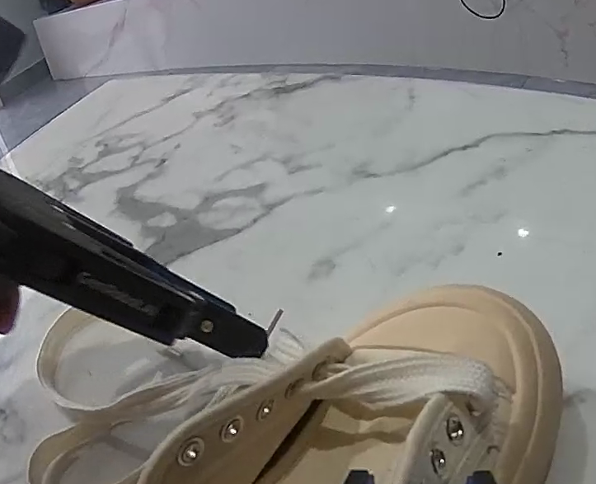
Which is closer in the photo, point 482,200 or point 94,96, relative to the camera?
point 482,200

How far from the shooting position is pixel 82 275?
207mm

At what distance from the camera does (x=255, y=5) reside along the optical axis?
1.833 meters

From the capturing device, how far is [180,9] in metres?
2.005

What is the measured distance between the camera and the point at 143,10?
2105 millimetres

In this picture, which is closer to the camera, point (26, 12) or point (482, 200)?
point (482, 200)

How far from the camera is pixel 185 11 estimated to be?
6.576 ft

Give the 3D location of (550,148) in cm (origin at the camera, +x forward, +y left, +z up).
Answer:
(43.3, -18.5, 7.4)

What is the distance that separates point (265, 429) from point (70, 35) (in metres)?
2.591

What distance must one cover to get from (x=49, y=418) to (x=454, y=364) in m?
0.256

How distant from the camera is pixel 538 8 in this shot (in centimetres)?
137.1

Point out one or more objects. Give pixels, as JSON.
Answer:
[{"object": "shoe", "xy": [458, 353]}]

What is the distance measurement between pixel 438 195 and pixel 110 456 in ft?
0.870

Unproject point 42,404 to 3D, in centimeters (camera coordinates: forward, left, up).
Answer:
(34.4, 15.9, -9.1)

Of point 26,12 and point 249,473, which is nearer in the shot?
point 249,473

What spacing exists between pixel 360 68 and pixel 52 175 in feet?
4.259

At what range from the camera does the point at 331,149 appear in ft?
1.634

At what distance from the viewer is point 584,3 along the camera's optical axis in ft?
4.250
